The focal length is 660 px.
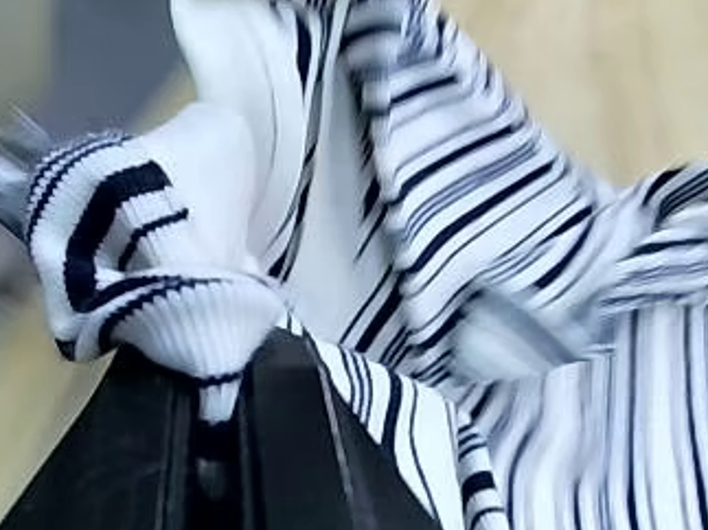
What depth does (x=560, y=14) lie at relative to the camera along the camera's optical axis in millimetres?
405

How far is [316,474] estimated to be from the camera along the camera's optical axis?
61mm

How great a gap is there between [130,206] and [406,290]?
0.109 metres

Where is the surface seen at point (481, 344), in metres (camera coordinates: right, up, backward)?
(0.034, -0.022, -0.190)

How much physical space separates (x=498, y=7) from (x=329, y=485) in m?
0.379

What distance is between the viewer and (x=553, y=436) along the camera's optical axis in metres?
0.193

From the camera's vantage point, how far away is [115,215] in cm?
7.1

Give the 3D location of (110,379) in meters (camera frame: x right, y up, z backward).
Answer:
(-0.025, -0.012, -0.065)

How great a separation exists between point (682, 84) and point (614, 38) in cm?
4.4

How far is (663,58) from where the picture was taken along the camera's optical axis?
39.4cm

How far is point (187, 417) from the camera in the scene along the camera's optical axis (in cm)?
6.4

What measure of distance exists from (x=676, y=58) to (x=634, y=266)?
227 mm

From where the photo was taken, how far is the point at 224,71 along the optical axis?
116mm

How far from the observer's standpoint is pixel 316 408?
0.066 m

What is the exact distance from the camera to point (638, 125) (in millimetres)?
341

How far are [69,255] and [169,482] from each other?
1.12 inches

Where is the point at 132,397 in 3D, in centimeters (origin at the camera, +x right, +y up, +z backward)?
(-2.2, -1.3, -6.3)
